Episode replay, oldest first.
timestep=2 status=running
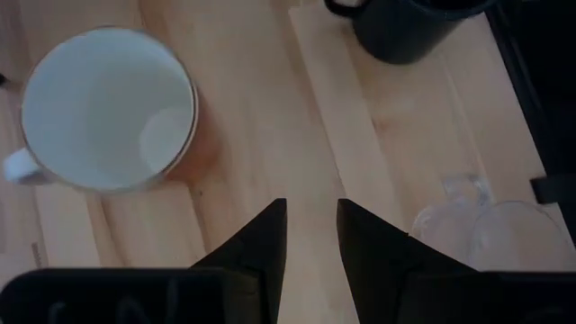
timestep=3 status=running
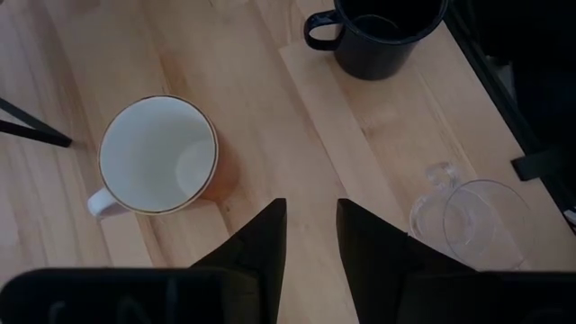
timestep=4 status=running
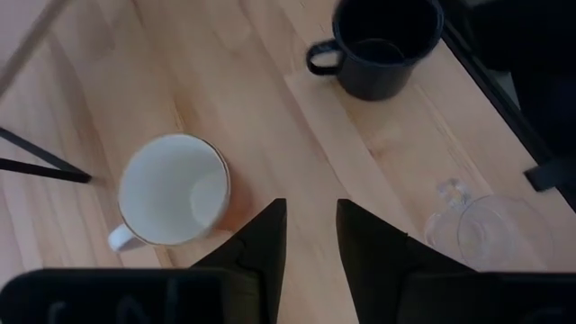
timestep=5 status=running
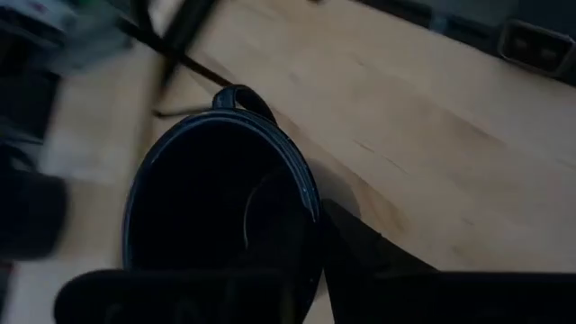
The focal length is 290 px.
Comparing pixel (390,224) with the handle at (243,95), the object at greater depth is pixel (390,224).
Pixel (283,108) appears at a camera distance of 14 inches.
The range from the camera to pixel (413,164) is 10 inches.
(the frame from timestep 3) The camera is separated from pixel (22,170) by 14 inches.
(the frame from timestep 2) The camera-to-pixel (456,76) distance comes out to 11 inches.
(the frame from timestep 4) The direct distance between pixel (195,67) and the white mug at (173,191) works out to 9 inches.
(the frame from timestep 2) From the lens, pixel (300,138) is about 11 inches away.
